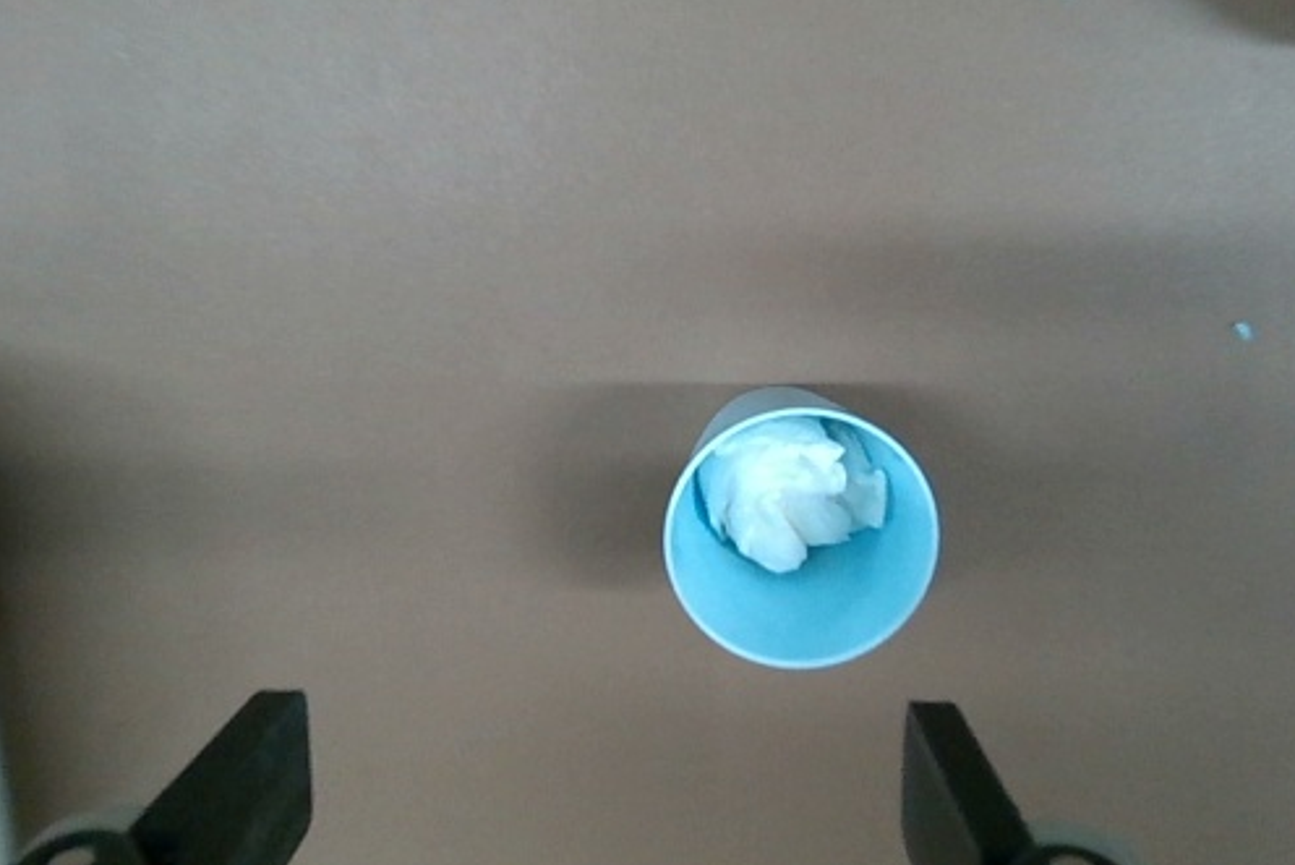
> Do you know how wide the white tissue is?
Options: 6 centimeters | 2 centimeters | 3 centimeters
6 centimeters
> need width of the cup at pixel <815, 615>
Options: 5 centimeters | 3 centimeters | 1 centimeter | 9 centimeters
9 centimeters
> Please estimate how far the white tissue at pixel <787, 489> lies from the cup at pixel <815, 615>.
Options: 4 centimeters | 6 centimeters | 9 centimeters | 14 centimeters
4 centimeters
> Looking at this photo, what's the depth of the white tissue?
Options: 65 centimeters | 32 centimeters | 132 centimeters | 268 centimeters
32 centimeters
